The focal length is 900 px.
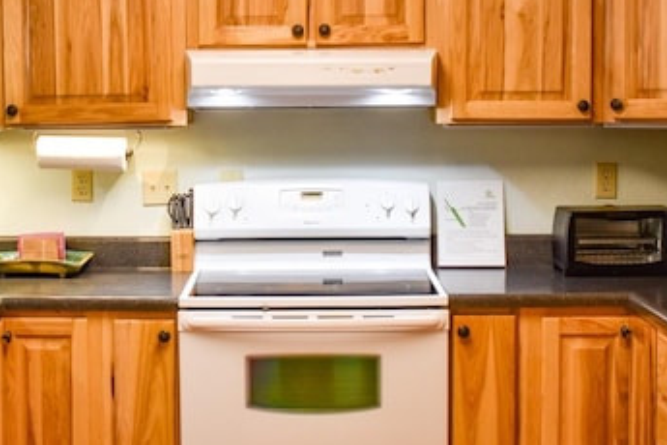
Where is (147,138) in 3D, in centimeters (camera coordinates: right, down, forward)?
(-61, -28, 289)

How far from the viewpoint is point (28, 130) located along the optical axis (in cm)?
286

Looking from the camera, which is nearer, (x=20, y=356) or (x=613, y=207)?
(x=20, y=356)

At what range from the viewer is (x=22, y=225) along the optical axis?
290 cm

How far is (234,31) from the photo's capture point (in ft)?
8.51

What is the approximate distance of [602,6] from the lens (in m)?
2.67

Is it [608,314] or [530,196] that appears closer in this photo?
[608,314]

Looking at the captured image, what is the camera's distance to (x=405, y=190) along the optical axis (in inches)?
113

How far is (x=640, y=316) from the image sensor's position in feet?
8.14

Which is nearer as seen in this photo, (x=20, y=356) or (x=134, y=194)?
(x=20, y=356)

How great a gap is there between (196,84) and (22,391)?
38.6 inches

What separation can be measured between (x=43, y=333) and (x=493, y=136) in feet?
5.08

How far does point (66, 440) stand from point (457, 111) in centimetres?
145

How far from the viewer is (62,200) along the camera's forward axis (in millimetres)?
2898

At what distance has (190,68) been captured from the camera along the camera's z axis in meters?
2.51

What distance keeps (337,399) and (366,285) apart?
322 millimetres

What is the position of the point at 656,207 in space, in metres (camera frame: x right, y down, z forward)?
(0.97, -0.05, 2.86)

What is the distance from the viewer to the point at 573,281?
2709 mm

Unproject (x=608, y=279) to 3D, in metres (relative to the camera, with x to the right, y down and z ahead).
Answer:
(0.80, 0.16, 2.76)

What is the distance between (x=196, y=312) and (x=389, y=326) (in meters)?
0.51

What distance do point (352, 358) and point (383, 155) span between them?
0.78 meters
